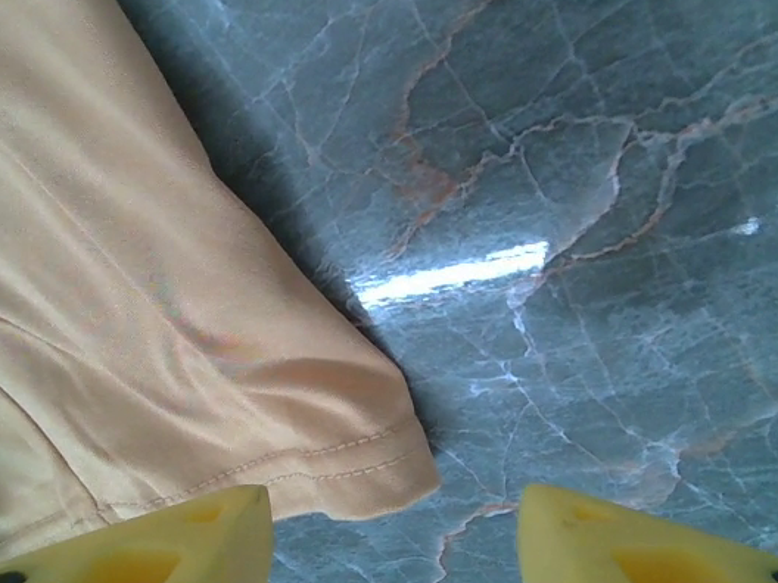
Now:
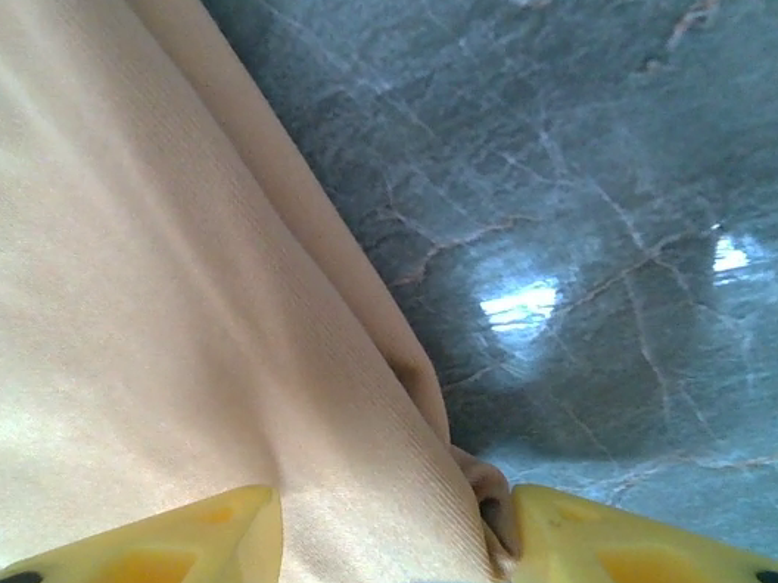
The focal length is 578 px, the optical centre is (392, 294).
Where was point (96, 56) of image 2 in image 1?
out of view
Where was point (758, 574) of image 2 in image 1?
on the gripper
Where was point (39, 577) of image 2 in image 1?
on the gripper
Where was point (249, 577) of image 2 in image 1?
on the gripper
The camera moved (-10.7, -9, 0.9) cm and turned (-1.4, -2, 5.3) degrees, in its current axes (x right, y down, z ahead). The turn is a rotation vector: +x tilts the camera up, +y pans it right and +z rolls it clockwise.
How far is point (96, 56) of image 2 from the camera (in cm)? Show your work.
In image 1: out of view, so can't triangulate
Estimated depth ≈ 7.0 cm
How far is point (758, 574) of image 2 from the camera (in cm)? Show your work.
In image 1: it moves with the camera, so can't triangulate
Estimated depth ≈ 6.2 cm
